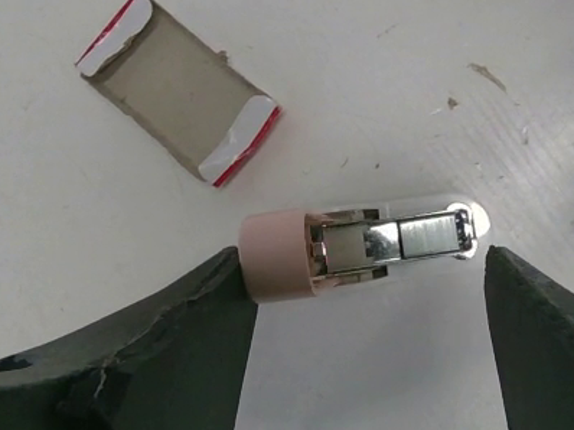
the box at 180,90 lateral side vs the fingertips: left
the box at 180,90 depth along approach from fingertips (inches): 3
